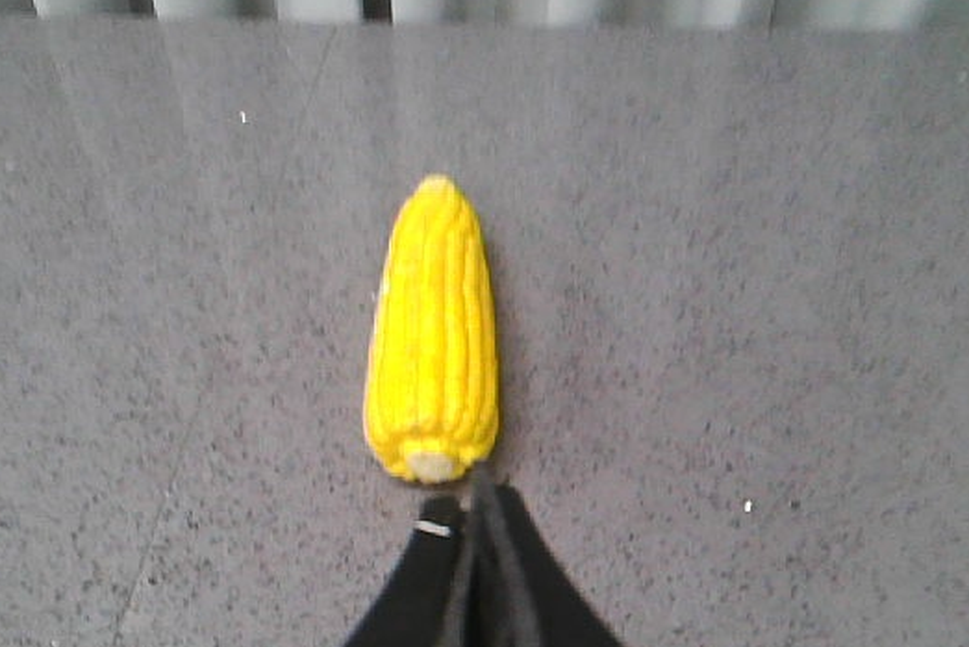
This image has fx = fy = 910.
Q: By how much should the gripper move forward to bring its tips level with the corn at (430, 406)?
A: Approximately 7.6 in.
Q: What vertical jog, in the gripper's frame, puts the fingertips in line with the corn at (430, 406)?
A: Down by 2.9 in.
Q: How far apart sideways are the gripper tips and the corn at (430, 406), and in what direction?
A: Left by 0.6 in.
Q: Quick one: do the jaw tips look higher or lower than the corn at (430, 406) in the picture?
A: Lower.
